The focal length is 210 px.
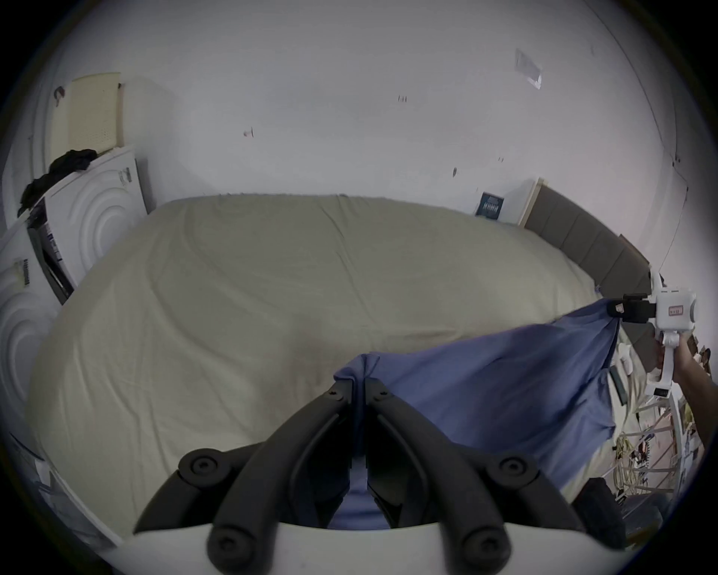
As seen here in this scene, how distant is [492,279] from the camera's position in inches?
20.09

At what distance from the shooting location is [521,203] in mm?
1020

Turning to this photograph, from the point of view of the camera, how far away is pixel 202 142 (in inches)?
25.30

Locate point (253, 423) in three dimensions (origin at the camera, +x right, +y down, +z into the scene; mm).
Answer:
(-130, 165, 205)

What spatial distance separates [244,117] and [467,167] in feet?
3.55

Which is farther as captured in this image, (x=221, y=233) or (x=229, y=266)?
(x=221, y=233)

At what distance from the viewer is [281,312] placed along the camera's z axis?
33.9cm

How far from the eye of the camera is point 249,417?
0.689 feet

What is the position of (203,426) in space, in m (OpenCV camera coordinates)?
(-0.195, 0.173, 0.183)

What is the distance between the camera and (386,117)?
2.341ft

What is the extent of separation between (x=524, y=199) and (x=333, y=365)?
4.768 ft

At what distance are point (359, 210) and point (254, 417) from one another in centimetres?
68.1

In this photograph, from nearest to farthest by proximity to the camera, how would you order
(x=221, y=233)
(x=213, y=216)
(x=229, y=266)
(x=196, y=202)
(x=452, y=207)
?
(x=229, y=266), (x=221, y=233), (x=213, y=216), (x=196, y=202), (x=452, y=207)

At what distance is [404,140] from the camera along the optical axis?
2.583 feet

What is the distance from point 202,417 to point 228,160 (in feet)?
3.30

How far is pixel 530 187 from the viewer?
3.091 ft

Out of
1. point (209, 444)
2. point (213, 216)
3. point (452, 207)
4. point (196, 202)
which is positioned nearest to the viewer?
point (209, 444)

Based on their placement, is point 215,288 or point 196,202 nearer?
point 215,288

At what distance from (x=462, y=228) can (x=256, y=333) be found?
78.7 centimetres

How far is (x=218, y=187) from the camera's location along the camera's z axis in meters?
0.80

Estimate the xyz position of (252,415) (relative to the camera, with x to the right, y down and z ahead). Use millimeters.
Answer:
(-132, 158, 213)

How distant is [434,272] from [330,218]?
0.36 m

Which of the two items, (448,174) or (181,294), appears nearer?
(181,294)
